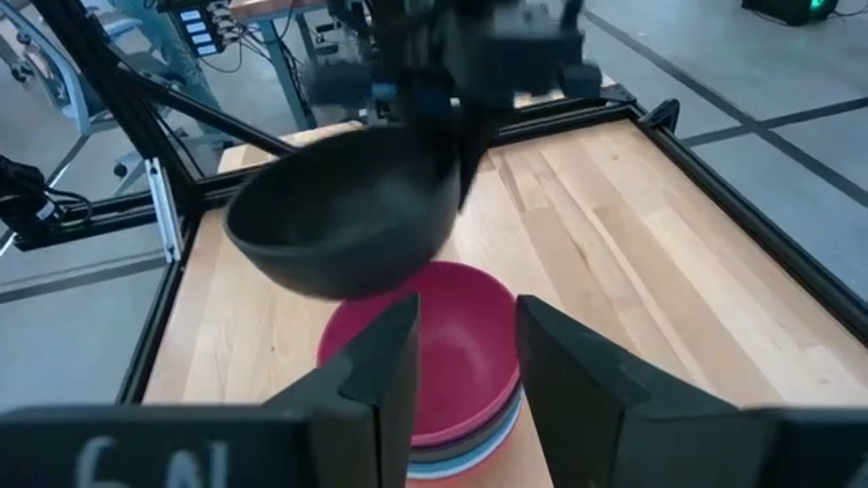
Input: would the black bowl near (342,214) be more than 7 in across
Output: No
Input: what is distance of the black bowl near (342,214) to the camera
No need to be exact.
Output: The camera is 33 cm from the black bowl near (342,214).
